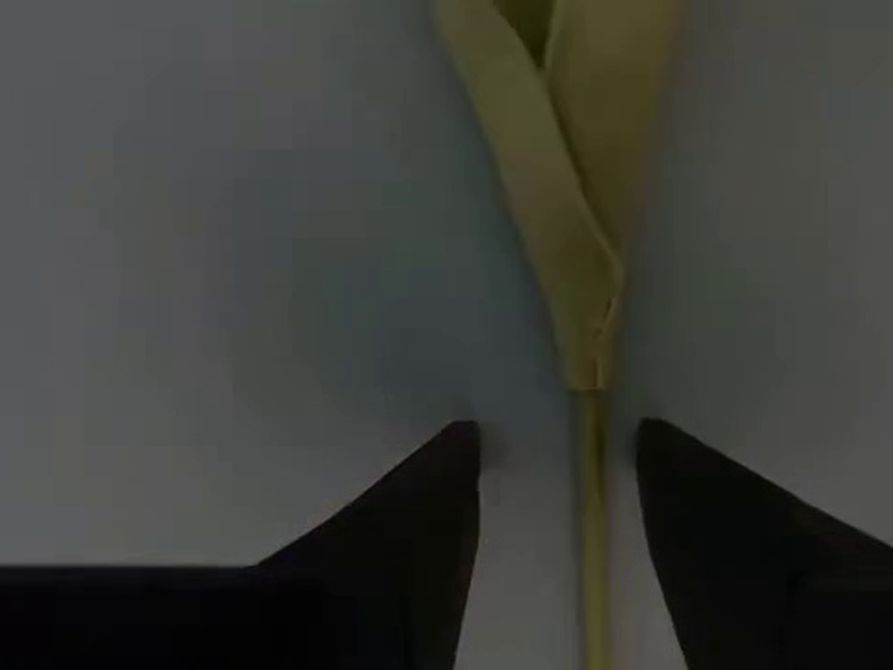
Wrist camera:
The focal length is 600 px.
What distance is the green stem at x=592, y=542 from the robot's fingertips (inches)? 0.7 in
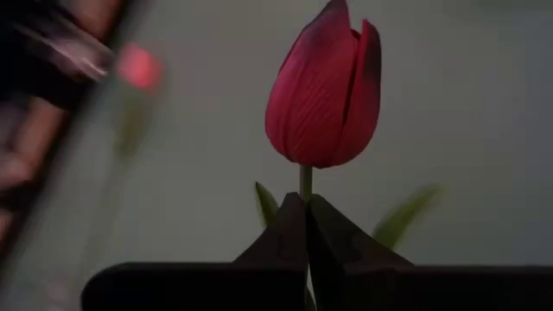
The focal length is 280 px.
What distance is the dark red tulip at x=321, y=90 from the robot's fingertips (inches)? 1.8 in
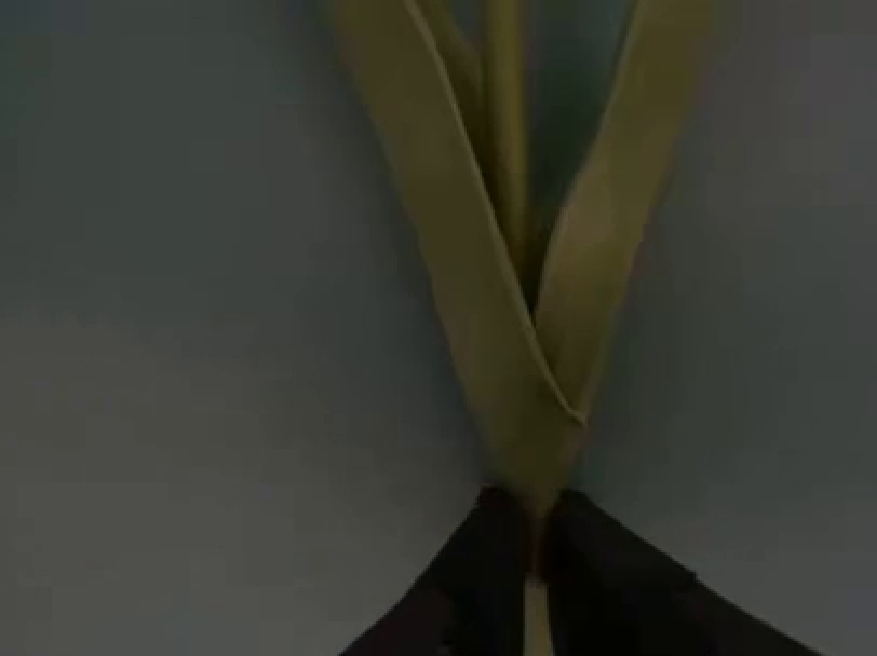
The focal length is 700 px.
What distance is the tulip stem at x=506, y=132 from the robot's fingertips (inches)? 2.2 in
